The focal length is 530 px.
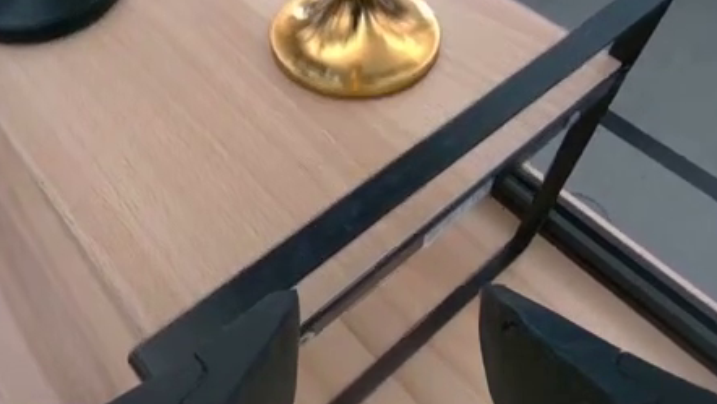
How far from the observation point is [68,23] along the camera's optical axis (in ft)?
0.701

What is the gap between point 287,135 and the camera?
184mm

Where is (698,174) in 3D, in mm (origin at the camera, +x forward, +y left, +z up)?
(1427, -906, 73)

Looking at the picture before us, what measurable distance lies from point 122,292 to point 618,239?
275 millimetres

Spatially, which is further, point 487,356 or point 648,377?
point 487,356

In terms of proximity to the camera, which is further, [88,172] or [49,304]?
[49,304]

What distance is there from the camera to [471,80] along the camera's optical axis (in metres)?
0.202

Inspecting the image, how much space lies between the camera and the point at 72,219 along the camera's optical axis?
164 mm

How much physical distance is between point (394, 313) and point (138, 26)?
19.8 cm

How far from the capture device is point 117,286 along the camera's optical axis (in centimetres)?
15.1

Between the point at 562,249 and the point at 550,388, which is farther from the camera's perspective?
the point at 562,249

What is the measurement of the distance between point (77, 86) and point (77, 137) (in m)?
0.026

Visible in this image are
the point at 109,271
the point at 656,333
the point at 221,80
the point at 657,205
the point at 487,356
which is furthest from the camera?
the point at 657,205

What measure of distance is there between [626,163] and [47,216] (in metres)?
1.451

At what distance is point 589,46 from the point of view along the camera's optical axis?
0.169m

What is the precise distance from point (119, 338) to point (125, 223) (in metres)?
0.160

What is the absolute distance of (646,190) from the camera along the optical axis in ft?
4.579

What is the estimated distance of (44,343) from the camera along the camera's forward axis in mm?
291

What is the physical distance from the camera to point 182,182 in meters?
0.172

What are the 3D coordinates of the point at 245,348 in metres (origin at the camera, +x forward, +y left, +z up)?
(0.073, 0.016, -0.021)

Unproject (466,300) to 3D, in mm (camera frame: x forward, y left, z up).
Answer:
(311, -63, -58)

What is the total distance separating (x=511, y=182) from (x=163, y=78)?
0.224m

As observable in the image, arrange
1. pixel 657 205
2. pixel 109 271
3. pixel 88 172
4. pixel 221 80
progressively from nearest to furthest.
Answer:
pixel 109 271
pixel 88 172
pixel 221 80
pixel 657 205
